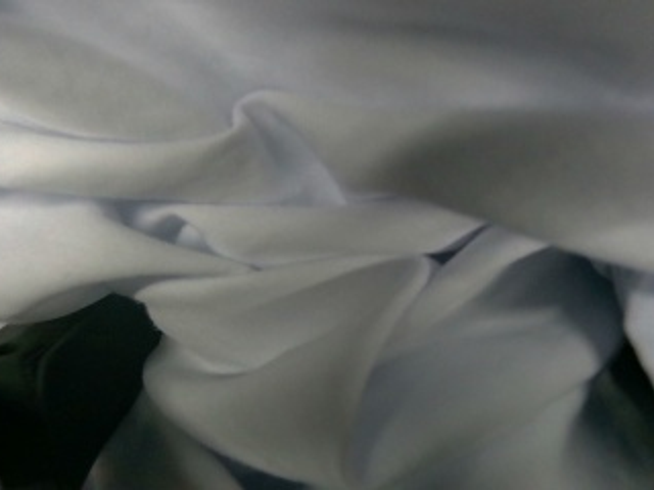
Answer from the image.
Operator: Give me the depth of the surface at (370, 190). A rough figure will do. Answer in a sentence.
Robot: From the viewpoint of this photo, the surface at (370, 190) is 72 millimeters away.
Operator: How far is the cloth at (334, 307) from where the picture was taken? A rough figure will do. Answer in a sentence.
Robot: From the viewpoint of this photo, the cloth at (334, 307) is 74 millimeters away.
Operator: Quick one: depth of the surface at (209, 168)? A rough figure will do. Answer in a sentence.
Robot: The distance from the camera to the surface at (209, 168) is 75 millimeters.
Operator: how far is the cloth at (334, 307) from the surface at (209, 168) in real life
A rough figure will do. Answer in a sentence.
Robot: The surface at (209, 168) and the cloth at (334, 307) sit about 31 millimeters from each other.
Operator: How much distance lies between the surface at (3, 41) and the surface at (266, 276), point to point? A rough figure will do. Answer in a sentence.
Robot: The direct distance between the surface at (3, 41) and the surface at (266, 276) works out to 58 millimeters.
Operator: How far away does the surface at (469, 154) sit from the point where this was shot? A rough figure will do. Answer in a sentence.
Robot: Seen from the camera, the surface at (469, 154) lies at a depth of 66 millimeters.
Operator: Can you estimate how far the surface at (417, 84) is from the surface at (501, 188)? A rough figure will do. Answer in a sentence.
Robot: The distance of the surface at (501, 188) from the surface at (417, 84) is about 20 millimeters.
